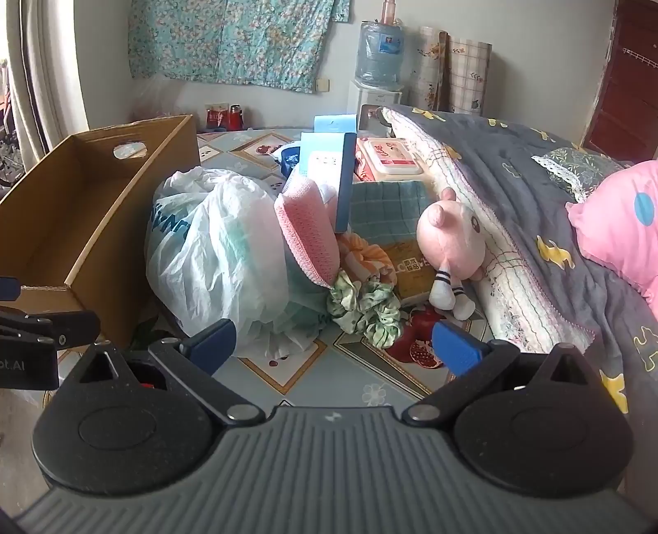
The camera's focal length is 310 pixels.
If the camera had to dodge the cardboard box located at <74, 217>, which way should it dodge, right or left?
right
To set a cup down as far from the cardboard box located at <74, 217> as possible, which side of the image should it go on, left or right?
right
